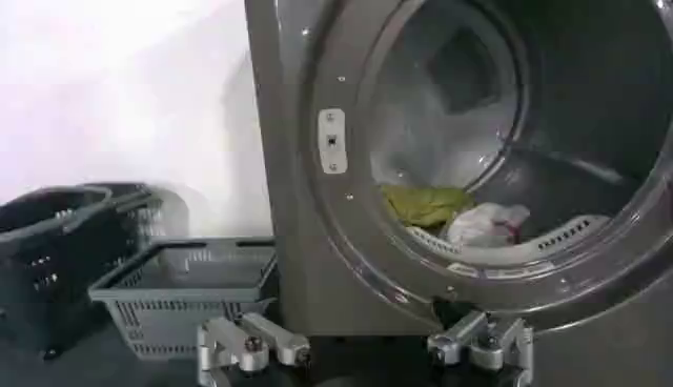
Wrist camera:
Is the camera closer to the point at x=291, y=214 than to the point at x=179, y=248?
1. No 2. Yes

2.

Check whether the distance from the camera to the point at x=201, y=260 is below 1 inch.
1. Yes 2. No

2.

How far is it from the point at x=201, y=260 over to the point at x=291, y=214?
1. 1.3 inches 2. 0.8 inches

1.

